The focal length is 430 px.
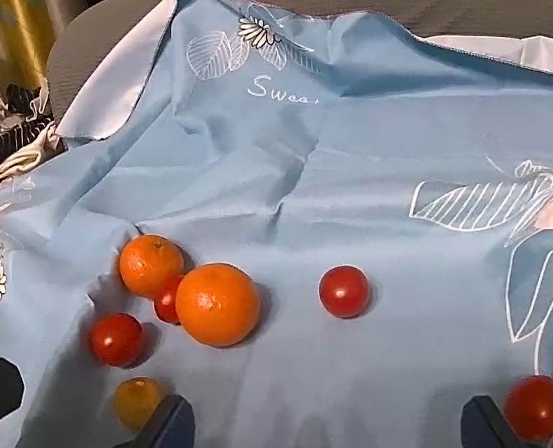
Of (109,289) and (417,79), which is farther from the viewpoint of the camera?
(417,79)

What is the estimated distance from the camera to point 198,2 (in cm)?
49.4

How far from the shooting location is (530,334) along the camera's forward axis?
0.179m

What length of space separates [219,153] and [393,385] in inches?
10.69

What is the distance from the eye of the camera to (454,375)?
17.7 centimetres

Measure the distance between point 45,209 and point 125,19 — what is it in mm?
328

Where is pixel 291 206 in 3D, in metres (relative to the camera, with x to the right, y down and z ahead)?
(0.009, -0.011, 0.265)

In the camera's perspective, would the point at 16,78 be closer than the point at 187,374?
No

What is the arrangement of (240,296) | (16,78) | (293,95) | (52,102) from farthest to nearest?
(16,78) → (52,102) → (293,95) → (240,296)

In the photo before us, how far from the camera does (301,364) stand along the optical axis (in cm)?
20.4

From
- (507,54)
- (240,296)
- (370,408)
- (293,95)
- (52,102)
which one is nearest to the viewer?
(370,408)

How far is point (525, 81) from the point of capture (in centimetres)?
42.8

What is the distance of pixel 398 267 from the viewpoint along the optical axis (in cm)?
24.0

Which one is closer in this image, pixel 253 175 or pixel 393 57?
pixel 253 175

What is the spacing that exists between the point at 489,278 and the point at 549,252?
4.0cm

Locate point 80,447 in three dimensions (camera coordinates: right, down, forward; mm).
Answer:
(-108, 111, 187)

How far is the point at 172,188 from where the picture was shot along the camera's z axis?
0.376m

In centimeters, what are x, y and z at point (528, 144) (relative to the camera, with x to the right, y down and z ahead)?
(21.3, -7.7, 32.2)

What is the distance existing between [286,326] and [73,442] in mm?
134

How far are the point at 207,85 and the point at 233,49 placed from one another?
59 millimetres

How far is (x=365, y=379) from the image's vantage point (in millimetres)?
188

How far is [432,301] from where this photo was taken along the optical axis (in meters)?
0.216

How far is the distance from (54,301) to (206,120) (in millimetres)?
254
